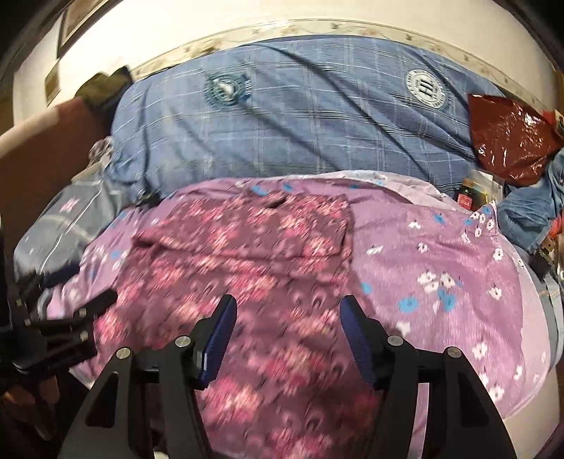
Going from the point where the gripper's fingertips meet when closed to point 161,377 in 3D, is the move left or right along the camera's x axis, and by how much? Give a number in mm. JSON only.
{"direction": "left", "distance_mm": 43}

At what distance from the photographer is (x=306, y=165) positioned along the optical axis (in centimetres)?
51.1

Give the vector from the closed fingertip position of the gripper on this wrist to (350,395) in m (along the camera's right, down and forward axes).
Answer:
(0.062, 0.113, 0.037)

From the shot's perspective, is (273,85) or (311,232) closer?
(311,232)

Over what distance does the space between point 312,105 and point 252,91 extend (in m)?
0.16

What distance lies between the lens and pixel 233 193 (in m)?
0.51

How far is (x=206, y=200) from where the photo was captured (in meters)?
0.48

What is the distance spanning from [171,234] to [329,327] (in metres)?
0.33

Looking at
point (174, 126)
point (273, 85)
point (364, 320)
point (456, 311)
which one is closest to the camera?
point (364, 320)

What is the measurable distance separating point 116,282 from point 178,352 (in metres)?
0.35

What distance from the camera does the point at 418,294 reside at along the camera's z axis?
0.24m

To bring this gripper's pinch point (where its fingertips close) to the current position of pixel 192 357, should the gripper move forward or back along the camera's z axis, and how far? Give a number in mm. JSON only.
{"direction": "back", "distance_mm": 60}

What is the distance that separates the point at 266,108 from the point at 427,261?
1.608ft

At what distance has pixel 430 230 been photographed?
0.33 meters

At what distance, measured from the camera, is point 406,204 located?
386 mm

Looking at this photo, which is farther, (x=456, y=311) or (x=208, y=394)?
(x=456, y=311)

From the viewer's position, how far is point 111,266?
1.107 feet

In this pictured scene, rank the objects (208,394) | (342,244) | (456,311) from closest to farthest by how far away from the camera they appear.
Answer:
(208,394) < (456,311) < (342,244)

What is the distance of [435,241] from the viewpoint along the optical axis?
306 millimetres

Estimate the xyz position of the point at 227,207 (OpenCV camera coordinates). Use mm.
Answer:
(-122, -70, 445)

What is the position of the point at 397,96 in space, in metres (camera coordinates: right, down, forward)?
(0.282, -0.363, 0.404)

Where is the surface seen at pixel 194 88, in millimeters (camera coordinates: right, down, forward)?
(-262, -439, 475)

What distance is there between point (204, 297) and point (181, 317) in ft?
0.14

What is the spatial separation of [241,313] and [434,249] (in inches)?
12.06

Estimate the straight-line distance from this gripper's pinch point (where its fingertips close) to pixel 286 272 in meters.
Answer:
0.16

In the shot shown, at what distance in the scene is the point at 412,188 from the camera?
42.2cm

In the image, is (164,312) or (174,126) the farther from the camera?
(174,126)
